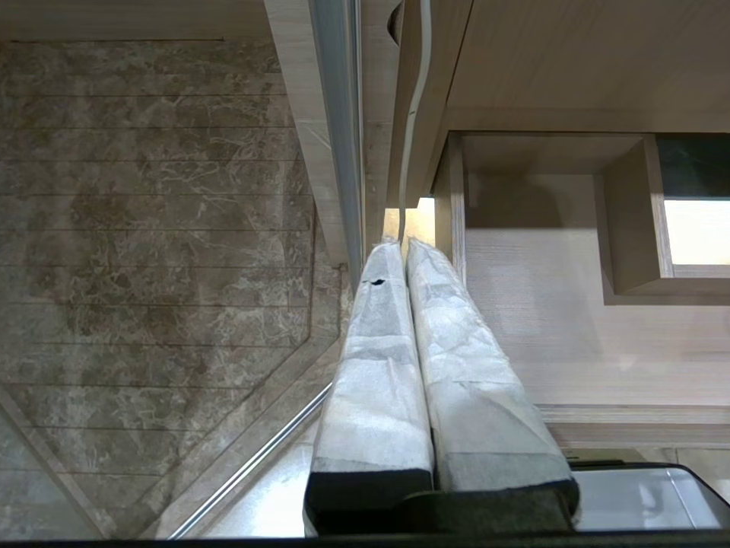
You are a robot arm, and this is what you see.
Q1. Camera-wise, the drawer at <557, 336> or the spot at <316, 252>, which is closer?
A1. The drawer at <557, 336> is closer to the camera.

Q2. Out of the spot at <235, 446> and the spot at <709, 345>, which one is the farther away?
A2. The spot at <235, 446> is further.

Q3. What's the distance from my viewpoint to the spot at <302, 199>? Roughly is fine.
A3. I'd estimate 41 in.

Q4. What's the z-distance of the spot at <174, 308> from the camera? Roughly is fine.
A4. Somewhere near 39 in.

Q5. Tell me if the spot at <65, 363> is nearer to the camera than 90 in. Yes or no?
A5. yes

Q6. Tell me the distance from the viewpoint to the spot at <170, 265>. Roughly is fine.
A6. The camera is 40 in from the spot at <170, 265>.

